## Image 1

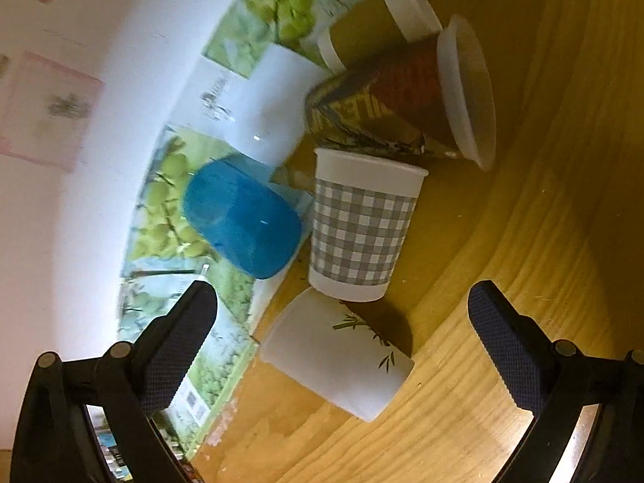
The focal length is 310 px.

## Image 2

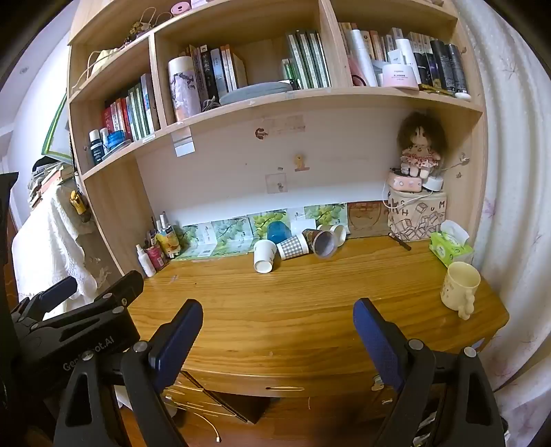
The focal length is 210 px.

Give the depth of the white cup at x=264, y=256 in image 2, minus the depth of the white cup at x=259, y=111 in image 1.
12.7 inches
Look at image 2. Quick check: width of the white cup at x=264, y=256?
2.4 inches
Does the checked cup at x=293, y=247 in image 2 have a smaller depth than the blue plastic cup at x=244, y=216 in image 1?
no
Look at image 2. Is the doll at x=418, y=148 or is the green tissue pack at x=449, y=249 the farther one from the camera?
the doll
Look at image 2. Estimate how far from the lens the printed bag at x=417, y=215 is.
22.0 inches
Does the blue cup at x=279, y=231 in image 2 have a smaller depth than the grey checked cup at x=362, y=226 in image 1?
no
